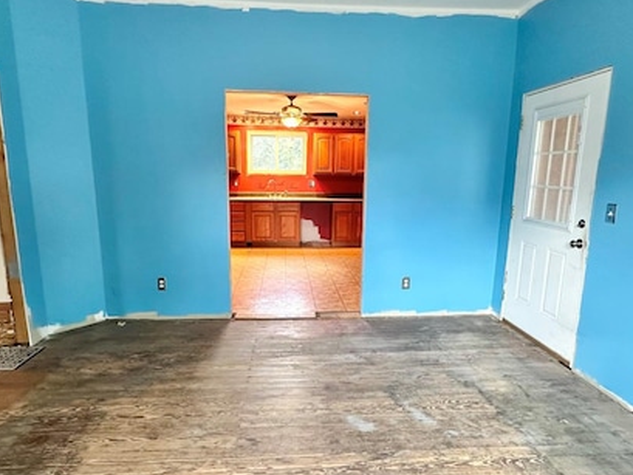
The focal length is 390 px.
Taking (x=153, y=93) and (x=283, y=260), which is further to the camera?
(x=283, y=260)

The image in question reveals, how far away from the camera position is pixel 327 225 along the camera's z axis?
7.09 m

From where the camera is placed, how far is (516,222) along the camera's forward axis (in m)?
3.39

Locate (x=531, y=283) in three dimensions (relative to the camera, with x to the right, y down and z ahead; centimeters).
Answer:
(174, 38, 318)

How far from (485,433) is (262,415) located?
119cm

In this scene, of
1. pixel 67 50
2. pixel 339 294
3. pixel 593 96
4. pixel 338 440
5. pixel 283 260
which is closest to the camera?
pixel 338 440

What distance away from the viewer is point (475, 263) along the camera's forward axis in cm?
370

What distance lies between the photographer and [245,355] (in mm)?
2875

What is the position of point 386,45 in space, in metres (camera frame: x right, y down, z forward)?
(0.58, -1.60, 3.31)

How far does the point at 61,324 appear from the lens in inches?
126

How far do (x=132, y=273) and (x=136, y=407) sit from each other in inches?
59.8

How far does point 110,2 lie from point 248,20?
106 cm

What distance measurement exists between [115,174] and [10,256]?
0.98 metres

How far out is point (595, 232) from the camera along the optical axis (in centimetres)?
253

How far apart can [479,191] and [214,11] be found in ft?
8.91

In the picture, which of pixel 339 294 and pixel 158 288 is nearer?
pixel 158 288

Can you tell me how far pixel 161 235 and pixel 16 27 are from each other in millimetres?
1775

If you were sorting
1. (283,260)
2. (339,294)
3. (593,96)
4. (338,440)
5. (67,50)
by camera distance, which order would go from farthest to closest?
(283,260), (339,294), (67,50), (593,96), (338,440)

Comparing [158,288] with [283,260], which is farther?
[283,260]

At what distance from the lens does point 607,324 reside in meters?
2.44

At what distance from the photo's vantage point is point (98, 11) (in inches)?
121

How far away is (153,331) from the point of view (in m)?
3.25

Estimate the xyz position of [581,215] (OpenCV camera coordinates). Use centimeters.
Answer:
(177, -14, 264)
